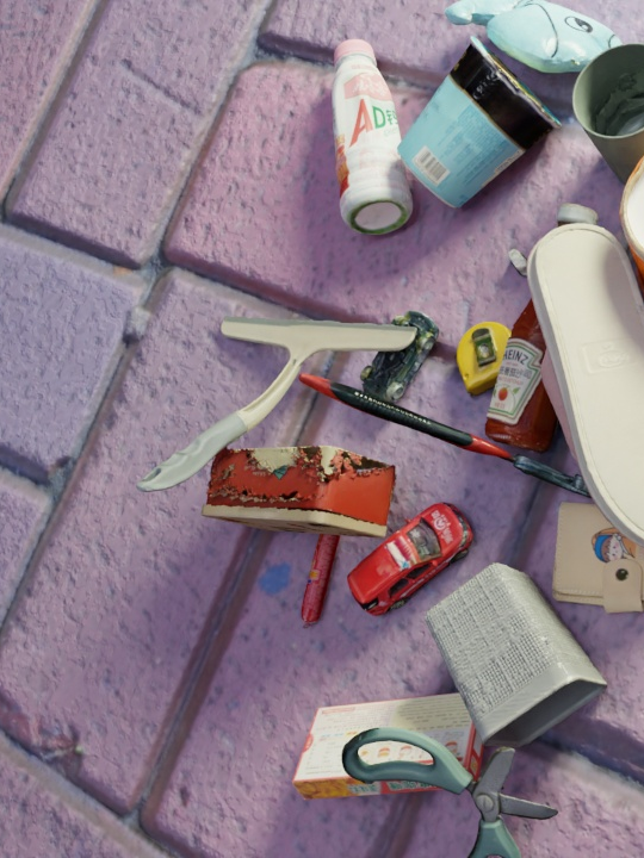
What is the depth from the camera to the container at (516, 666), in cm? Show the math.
Edge pixels: (455, 589), (553, 727)
True size parallel to the image plane ≈ 13.2 cm
Size in pixels = √((553 - 455)² + (727 - 589)²) = 169 px
Focal length ≈ 1090 px
Depth = focal length · true size / size in pixels = 1090 · 13.2 / 169 = 85.1 cm
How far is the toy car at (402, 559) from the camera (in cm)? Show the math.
Edge pixels: (355, 601), (465, 516)
True size parallel to the image plane ≈ 11.9 cm
Size in pixels = √((465 - 355)² + (601 - 516)²) = 139 px
Depth = focal length · true size / size in pixels = 1090 · 11.9 / 139 = 93.3 cm
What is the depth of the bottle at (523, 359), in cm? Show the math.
Edge pixels: (577, 203), (515, 447)
True size parallel to the image plane ≈ 21.0 cm
Size in pixels = √((577 - 515)² + (447 - 203)²) = 252 px
Depth = focal length · true size / size in pixels = 1090 · 21.0 / 252 = 90.8 cm
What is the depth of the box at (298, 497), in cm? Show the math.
Edge pixels: (208, 482), (392, 496)
True size parallel to the image plane ≈ 16.0 cm
Size in pixels = √((392 - 208)² + (496 - 482)²) = 185 px
Depth = focal length · true size / size in pixels = 1090 · 16.0 / 185 = 94.3 cm
